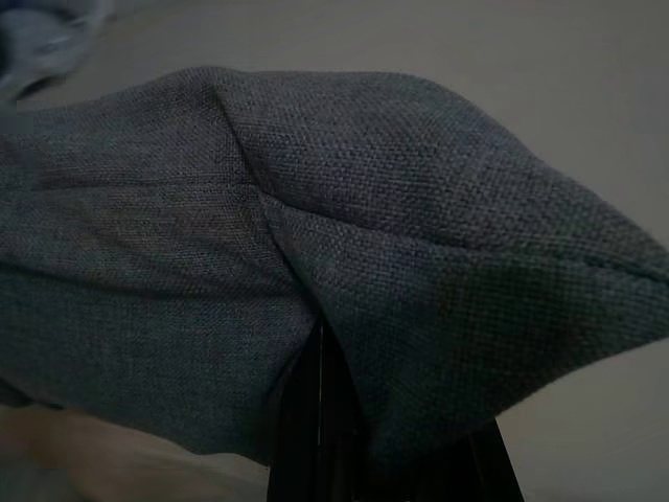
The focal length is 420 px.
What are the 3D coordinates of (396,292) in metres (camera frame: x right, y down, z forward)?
(0.010, 0.007, 0.066)

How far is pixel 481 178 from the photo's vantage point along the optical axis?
6.2 cm

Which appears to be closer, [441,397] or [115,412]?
[441,397]

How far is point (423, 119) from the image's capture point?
0.07 m

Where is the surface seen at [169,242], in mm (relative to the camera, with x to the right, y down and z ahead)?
(-37, -2, 98)

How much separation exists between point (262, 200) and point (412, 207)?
35mm

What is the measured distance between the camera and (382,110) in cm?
7.5

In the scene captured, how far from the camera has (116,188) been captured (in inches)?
4.06

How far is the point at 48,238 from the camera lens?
10.8cm

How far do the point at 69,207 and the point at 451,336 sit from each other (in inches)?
3.89

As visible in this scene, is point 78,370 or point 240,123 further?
point 78,370

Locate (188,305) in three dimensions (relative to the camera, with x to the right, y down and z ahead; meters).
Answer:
(-0.034, 0.014, 0.103)

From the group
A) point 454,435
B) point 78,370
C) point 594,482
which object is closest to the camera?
point 454,435

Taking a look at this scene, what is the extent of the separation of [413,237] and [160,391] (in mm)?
81

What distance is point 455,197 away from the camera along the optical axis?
62 millimetres

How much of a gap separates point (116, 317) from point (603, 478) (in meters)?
0.31

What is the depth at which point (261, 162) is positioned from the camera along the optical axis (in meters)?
0.08

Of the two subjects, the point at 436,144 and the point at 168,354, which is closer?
the point at 436,144

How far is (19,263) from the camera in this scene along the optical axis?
0.364 ft

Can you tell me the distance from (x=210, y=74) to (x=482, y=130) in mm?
63

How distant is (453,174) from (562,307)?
0.94 inches

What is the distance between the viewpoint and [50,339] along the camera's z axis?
0.12 metres

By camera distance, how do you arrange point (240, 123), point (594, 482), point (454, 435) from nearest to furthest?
1. point (454, 435)
2. point (240, 123)
3. point (594, 482)
